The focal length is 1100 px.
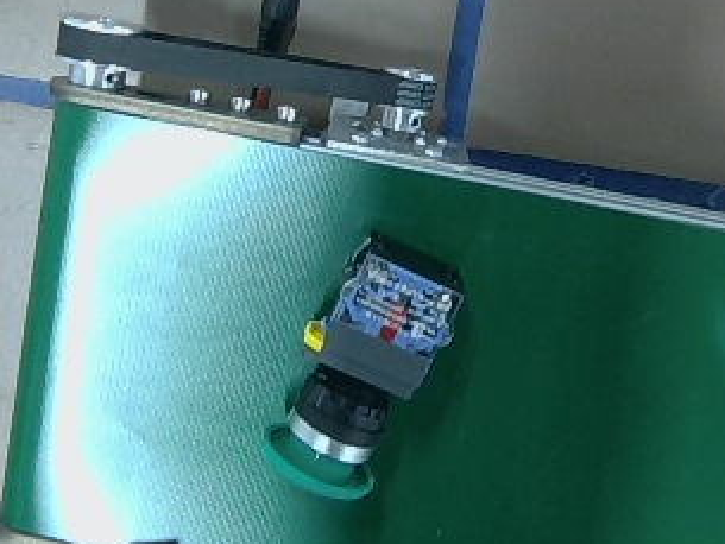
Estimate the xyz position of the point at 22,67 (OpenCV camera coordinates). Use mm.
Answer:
(-129, -78, 421)

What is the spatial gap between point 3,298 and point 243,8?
5.90 inches

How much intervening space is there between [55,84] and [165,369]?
10.0cm

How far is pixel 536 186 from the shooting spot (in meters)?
0.36

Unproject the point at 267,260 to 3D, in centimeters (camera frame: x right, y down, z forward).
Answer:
(-3.1, -0.4, 36.4)

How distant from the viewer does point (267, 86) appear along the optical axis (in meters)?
0.36

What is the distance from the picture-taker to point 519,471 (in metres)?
0.38

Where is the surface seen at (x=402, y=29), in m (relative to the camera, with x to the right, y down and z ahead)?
(0.015, -0.092, 0.410)

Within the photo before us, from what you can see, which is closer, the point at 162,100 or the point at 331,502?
the point at 162,100

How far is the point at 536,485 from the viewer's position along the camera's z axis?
14.96 inches

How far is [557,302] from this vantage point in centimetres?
36.3

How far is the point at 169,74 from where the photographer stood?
357mm

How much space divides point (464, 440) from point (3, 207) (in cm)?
20.1

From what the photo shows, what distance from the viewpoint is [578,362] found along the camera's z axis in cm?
36.8

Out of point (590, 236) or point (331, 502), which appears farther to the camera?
point (331, 502)

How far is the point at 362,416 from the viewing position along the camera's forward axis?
360 millimetres

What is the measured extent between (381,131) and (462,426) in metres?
0.10

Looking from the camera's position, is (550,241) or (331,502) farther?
(331,502)

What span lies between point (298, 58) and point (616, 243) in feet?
0.41

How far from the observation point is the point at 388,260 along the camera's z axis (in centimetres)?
35.1

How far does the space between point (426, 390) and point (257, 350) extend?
0.189 ft
